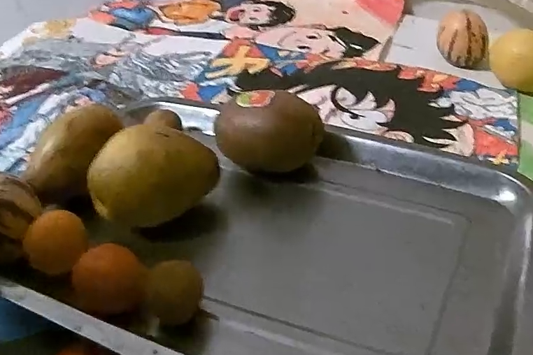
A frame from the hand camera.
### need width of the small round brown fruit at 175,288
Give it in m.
0.026 m wide.

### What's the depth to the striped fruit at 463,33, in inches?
16.3 in.

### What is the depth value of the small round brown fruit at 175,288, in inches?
8.8 in or so.

